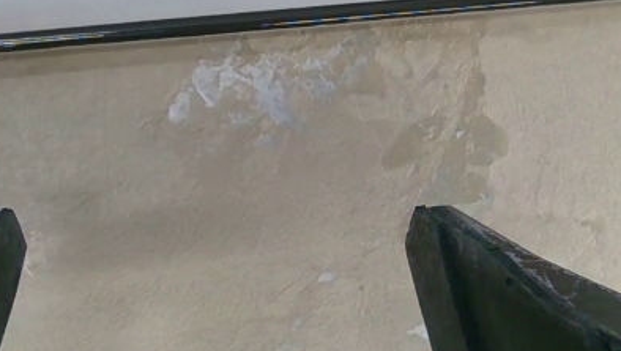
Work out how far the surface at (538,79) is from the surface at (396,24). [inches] 2.3 inches
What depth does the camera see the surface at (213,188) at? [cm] 23.9 centimetres
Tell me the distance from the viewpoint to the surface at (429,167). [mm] 255 millimetres
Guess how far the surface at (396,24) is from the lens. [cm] 25.5 centimetres
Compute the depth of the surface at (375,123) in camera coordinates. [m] 0.252 metres
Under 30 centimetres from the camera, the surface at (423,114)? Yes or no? yes
